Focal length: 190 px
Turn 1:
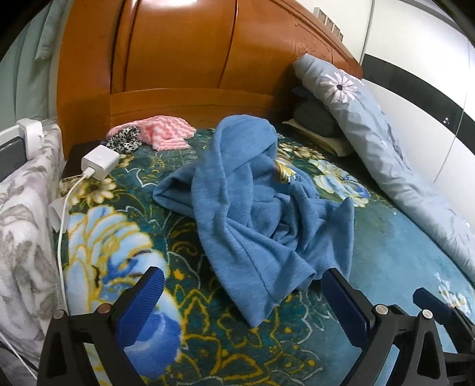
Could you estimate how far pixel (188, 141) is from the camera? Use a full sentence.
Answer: Relative to the camera, pixel (188, 141) sits at a depth of 41.8 centimetres.
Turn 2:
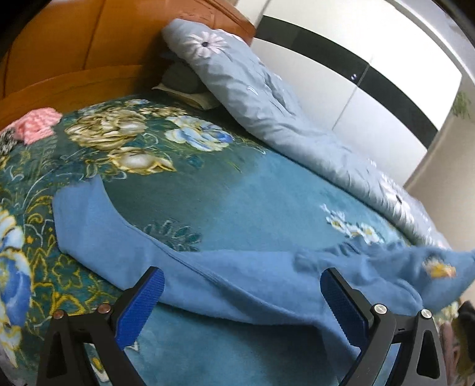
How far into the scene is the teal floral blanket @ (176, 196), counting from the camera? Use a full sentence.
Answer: The distance between the camera and the teal floral blanket @ (176, 196) comes out to 27.4 centimetres.
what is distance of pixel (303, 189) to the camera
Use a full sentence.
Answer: Pixel (303, 189) appears at a camera distance of 44.1 centimetres.
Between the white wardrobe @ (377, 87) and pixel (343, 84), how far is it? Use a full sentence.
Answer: A string stretched from pixel (343, 84) to the white wardrobe @ (377, 87) would measure 34.5 centimetres.
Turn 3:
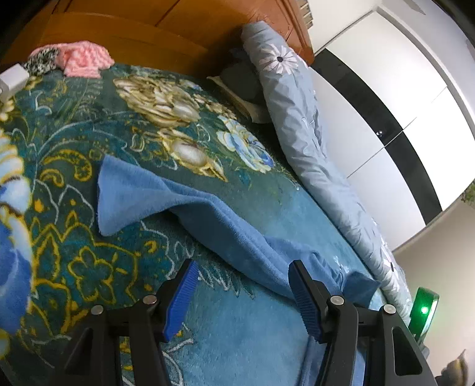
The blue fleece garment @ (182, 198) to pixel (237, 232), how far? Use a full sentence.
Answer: Measured in 3D, the distance from the blue fleece garment @ (182, 198) to pixel (237, 232) is 5.7 centimetres.
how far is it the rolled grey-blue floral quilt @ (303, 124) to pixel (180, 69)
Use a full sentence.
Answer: The rolled grey-blue floral quilt @ (303, 124) and pixel (180, 69) sit about 43.2 centimetres from each other.
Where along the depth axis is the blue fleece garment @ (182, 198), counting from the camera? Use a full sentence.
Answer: Seen from the camera, the blue fleece garment @ (182, 198) lies at a depth of 14.8 centimetres.
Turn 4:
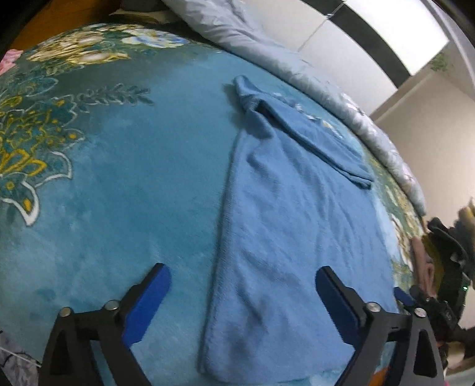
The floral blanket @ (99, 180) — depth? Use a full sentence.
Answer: The distance between the lens and the floral blanket @ (99, 180) is 11.3 centimetres.
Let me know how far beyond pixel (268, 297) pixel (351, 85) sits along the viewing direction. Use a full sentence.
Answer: The extra depth of pixel (351, 85) over pixel (268, 297) is 131.2 centimetres.
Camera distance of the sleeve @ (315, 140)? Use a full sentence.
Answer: In this image, the depth of the sleeve @ (315, 140) is roughly 30.5 centimetres.
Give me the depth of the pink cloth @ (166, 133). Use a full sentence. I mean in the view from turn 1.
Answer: From the lens, the pink cloth @ (166, 133) is about 38.4 centimetres away.
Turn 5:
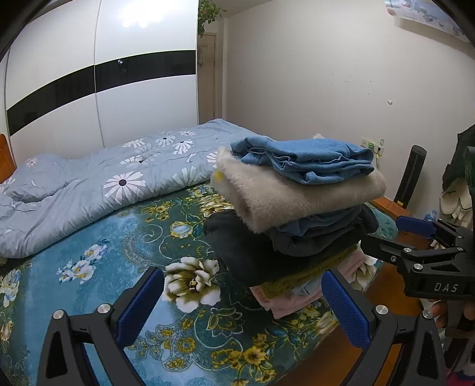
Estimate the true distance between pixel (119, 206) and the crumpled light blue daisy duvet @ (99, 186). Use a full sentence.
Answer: As the crow flies, pixel (119, 206) to the crumpled light blue daisy duvet @ (99, 186) is 17.6 centimetres.
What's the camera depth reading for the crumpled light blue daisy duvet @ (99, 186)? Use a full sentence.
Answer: The distance between the camera and the crumpled light blue daisy duvet @ (99, 186) comes out to 68.6 centimetres.
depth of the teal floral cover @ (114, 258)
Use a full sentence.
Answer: The teal floral cover @ (114, 258) appears at a camera distance of 46.8 centimetres.
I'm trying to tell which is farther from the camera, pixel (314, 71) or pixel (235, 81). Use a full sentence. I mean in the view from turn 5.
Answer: Of the pair pixel (314, 71) and pixel (235, 81), the one farther out is pixel (235, 81).
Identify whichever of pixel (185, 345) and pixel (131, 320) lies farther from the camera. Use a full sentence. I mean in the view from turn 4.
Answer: Looking at pixel (185, 345) and pixel (131, 320), the one further back is pixel (185, 345).
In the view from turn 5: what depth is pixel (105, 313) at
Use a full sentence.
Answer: Pixel (105, 313) is at a depth of 6.1 centimetres.
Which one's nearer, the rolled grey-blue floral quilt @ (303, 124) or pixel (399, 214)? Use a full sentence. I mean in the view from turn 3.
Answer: Of the rolled grey-blue floral quilt @ (303, 124) and pixel (399, 214), the lower depth value goes to the rolled grey-blue floral quilt @ (303, 124).
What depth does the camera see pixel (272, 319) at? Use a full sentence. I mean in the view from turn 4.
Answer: The z-distance from the camera to pixel (272, 319) is 11.5 centimetres.
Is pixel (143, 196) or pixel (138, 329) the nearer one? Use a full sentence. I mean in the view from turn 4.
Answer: Of the two, pixel (143, 196) and pixel (138, 329), the one nearest the camera is pixel (138, 329).
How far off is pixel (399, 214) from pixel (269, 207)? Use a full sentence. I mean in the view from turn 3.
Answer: From pixel (269, 207) to pixel (399, 214) it is 195.7 centimetres.
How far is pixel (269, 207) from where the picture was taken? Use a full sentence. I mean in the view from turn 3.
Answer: Looking through the camera, pixel (269, 207) is about 34.3 centimetres away.
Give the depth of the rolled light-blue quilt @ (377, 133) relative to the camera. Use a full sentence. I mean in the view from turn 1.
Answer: Along the camera's viewing axis, the rolled light-blue quilt @ (377, 133) is 45.8 centimetres out.
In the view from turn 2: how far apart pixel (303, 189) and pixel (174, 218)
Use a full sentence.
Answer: Pixel (303, 189) and pixel (174, 218) are 31.9 centimetres apart.
